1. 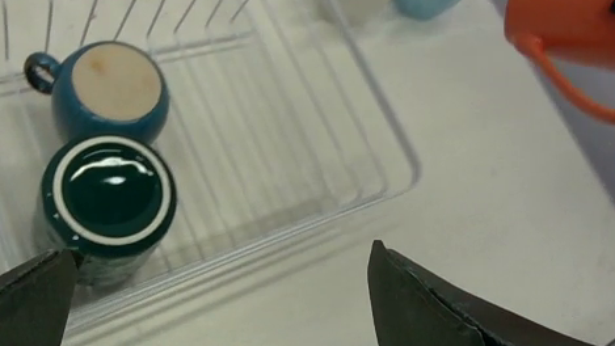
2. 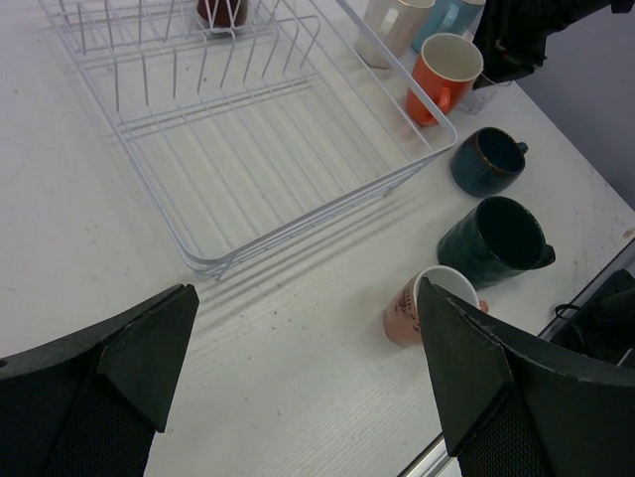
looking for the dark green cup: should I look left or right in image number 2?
right
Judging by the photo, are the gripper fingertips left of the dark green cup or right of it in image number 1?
right
